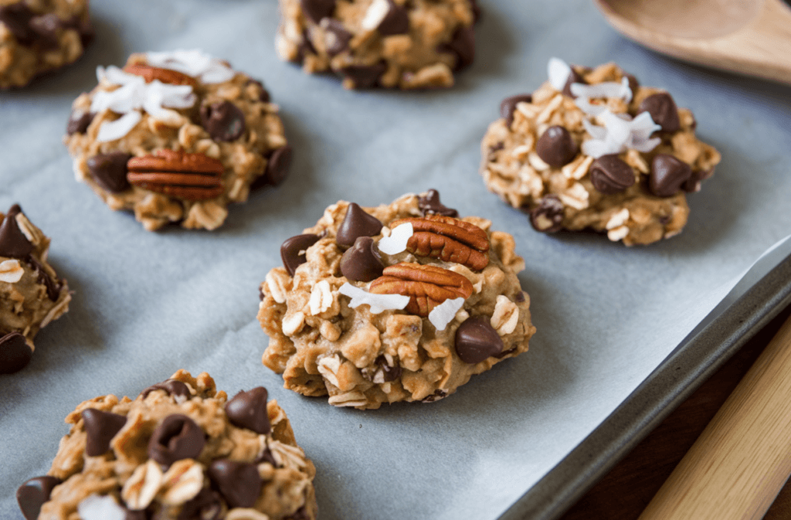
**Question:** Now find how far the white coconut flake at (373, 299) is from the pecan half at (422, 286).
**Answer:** 0.5 inches.

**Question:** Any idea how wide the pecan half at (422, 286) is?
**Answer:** 0.5 inches.

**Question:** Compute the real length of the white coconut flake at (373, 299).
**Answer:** 0.7 inches.

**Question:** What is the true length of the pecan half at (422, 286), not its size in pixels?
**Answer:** 1.0 inches.

